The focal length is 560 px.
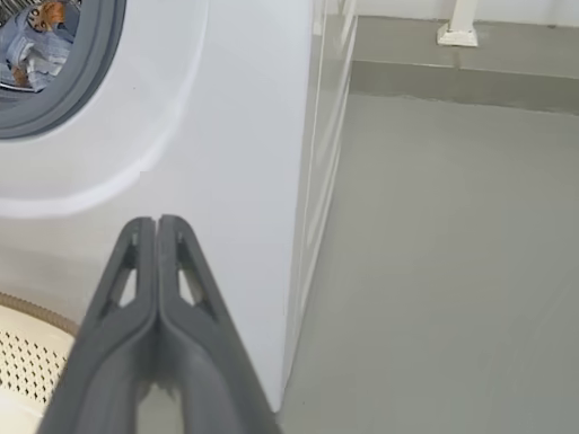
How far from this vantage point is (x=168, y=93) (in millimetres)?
374

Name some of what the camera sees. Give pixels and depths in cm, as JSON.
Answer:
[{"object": "light-blue clothes", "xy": [37, 44], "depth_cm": 46.8}]

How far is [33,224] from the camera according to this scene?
1.541ft

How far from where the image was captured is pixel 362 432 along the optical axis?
0.590m

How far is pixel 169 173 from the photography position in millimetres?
401

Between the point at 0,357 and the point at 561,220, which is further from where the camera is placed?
the point at 561,220

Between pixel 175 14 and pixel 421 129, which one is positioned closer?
pixel 175 14

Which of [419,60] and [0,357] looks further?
[419,60]

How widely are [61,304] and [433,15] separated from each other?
37.19 inches

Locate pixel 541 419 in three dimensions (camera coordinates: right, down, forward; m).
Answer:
(0.229, 0.189, 0.624)

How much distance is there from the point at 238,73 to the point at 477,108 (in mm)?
871

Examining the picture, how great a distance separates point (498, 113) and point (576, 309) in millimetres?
471

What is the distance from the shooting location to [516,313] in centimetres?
72.9

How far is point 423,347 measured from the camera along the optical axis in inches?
26.66

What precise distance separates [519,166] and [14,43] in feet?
2.628

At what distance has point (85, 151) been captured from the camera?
425mm

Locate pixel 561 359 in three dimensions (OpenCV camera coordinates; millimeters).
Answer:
(273, 144, 685)

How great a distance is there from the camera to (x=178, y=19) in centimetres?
33.8
